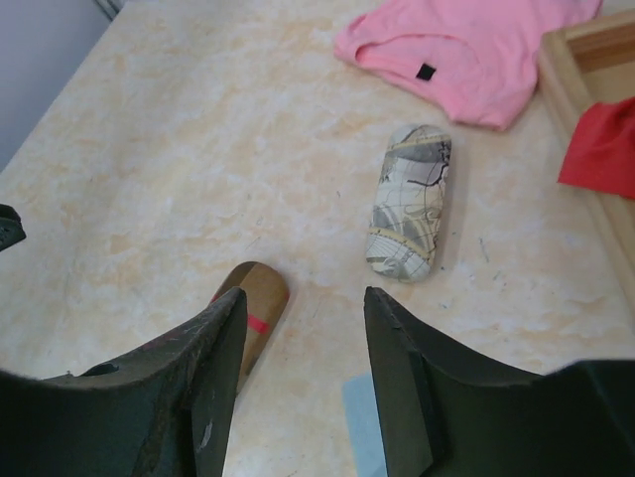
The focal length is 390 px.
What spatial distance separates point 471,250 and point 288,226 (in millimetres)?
182

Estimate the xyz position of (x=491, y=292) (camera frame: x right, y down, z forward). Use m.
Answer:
(0.145, 0.042, 0.321)

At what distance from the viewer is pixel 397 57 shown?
1.456 feet

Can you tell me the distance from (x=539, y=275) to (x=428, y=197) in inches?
4.34

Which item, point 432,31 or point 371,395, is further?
point 432,31

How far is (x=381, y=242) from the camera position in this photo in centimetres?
33.1

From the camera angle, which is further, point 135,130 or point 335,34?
point 135,130

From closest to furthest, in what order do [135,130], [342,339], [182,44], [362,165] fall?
[342,339] → [362,165] → [135,130] → [182,44]

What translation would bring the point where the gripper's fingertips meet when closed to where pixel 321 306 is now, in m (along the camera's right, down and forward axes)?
(0.008, 0.040, 0.212)

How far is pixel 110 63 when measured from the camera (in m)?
0.674

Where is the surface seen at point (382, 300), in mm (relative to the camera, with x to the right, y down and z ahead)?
(21, 19, 124)

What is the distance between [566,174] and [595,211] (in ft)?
0.129

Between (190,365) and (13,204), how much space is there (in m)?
0.668

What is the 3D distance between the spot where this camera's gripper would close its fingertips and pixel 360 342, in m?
0.203

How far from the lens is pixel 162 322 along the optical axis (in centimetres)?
40.7

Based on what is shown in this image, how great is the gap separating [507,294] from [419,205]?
10.3 cm

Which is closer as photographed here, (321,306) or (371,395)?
(371,395)

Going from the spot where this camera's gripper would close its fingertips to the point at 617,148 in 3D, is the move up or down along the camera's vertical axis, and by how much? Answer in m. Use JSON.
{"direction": "up", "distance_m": 0.087}

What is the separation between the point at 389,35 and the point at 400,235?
0.279m

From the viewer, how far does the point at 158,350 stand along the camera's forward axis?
8.5cm

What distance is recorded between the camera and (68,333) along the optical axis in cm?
43.9

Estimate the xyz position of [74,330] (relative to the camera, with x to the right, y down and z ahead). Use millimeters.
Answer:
(-276, 101, 438)

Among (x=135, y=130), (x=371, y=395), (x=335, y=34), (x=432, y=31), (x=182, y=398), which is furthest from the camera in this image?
(x=135, y=130)

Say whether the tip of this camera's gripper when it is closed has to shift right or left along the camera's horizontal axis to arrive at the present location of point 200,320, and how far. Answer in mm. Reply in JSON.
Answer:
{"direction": "left", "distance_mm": 28}

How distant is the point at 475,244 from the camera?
343 millimetres

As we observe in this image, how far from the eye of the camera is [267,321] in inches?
13.56

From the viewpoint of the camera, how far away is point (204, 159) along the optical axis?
1.622ft
